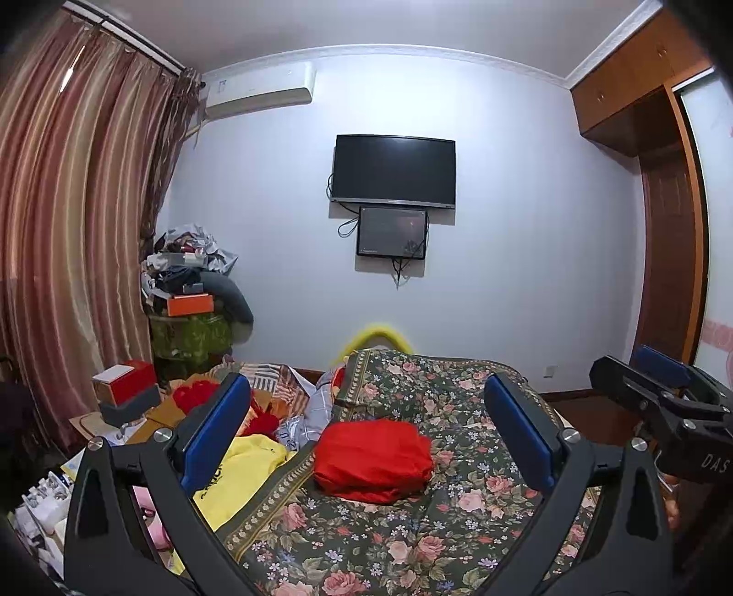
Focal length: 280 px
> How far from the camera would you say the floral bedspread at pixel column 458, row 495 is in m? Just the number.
0.41
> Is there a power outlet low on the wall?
Yes, there is.
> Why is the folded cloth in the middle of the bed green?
The folded cloth in the middle of the bed is actually red, not green.
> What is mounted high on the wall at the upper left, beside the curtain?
It is a white air conditioner.
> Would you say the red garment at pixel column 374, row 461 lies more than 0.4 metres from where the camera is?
yes
